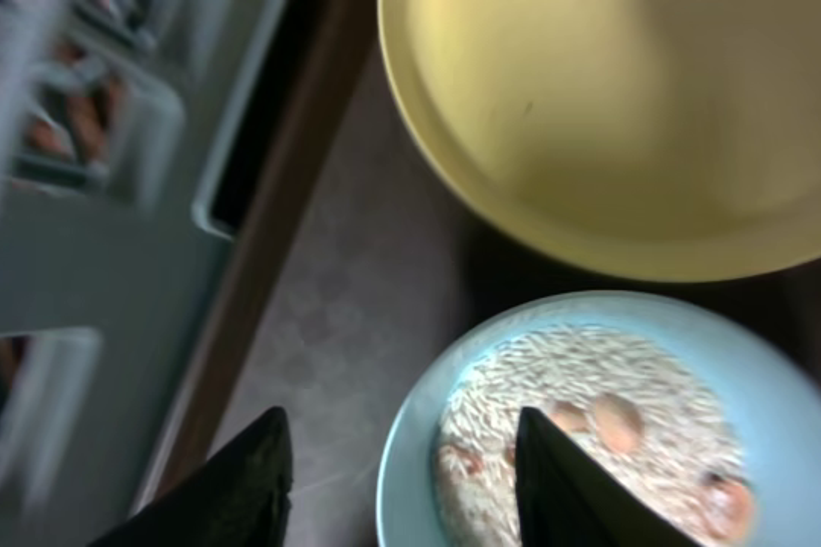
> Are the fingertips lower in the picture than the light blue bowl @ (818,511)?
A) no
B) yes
A) no
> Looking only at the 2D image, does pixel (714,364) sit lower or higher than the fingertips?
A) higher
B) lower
A) higher
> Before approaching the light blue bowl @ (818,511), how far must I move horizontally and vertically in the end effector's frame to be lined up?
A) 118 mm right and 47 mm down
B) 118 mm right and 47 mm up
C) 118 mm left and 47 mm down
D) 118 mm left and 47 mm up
A) 118 mm right and 47 mm down
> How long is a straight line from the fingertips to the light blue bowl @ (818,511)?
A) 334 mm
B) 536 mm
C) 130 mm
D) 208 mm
C) 130 mm
